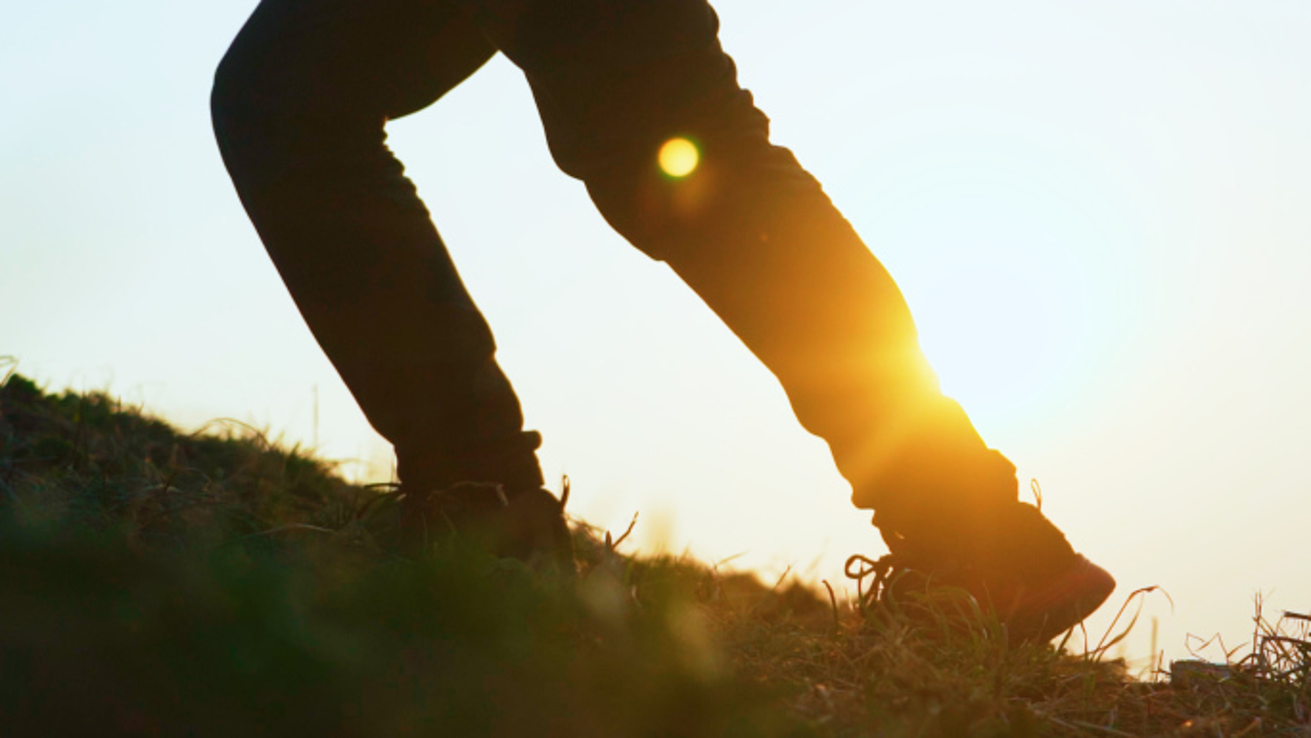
The hiking boot at [991, 577] sits 1.53 m from the camera.
Measured across, the hiking boot at [991, 577] comes to 0.12 m.
